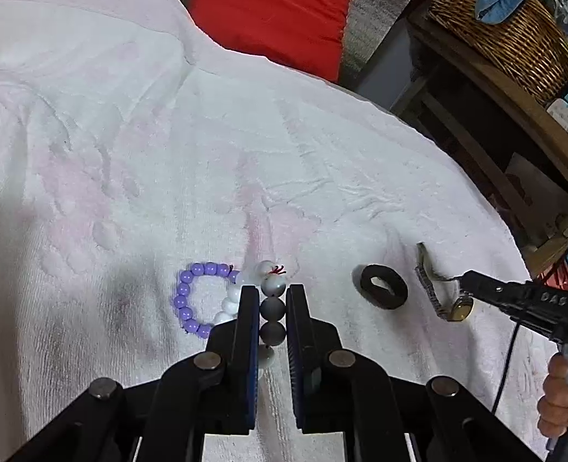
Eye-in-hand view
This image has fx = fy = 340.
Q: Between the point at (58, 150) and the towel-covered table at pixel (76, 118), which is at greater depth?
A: I'd go with the towel-covered table at pixel (76, 118).
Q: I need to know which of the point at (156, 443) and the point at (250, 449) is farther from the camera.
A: The point at (250, 449) is the more distant one.
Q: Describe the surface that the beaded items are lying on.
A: a wrinkled white cloth
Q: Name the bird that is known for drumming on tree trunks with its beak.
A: the woodpecker
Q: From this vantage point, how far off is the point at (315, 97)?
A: Close to 52.8 cm.
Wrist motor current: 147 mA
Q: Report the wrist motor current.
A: 147 mA
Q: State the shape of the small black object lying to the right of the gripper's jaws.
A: an oval ring
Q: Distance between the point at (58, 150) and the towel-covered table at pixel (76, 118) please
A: roughly 5.4 cm
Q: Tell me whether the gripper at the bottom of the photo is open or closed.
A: slightly open
